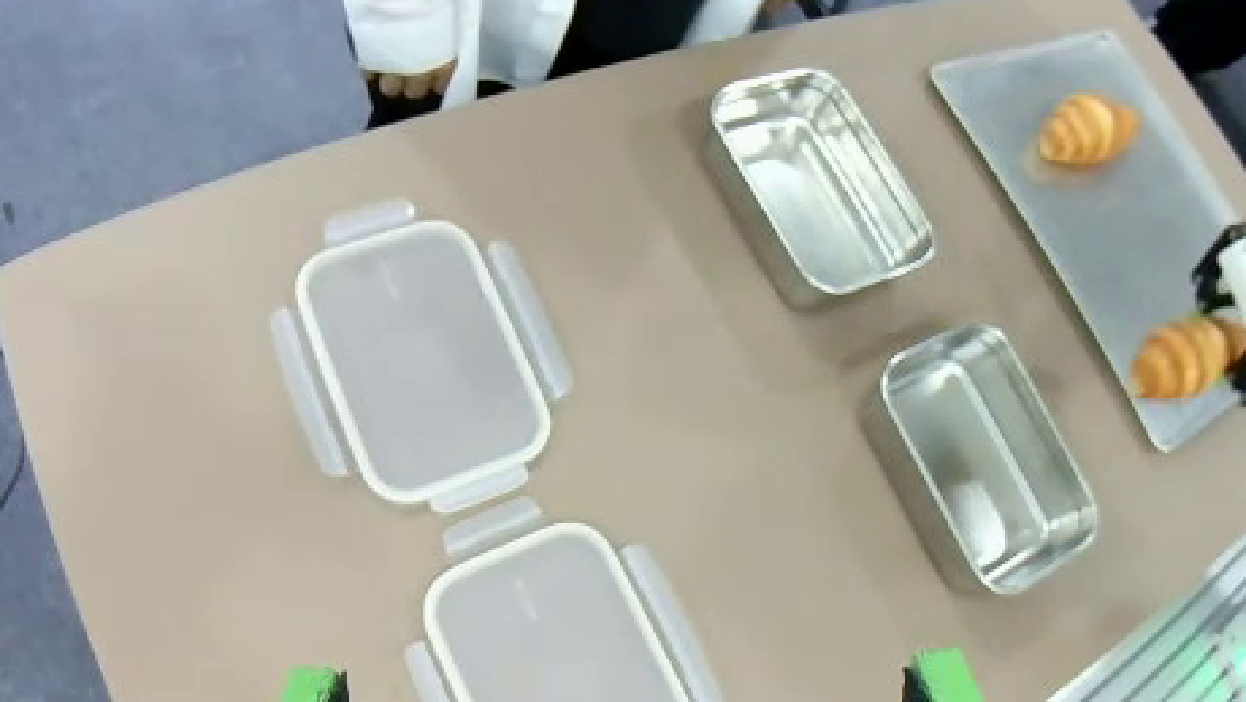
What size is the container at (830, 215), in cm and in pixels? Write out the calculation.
Physical size: about 18.4 cm
Edges: (755, 80), (869, 286)
Size in the image = sqrt((869 - 755)^2 + (286 - 80)^2) = 235 px
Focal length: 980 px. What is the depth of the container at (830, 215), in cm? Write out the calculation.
Distance = focal length * physical size / size in the image = 980 * 18.4 / 235 = 76.7 cm
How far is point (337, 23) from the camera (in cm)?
173.6
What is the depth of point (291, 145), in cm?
163.0
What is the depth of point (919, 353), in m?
0.68
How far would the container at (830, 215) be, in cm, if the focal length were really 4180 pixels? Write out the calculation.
Distance = focal length * physical size / size in the image = 4180 * 18.4 / 235 = 327.3 cm
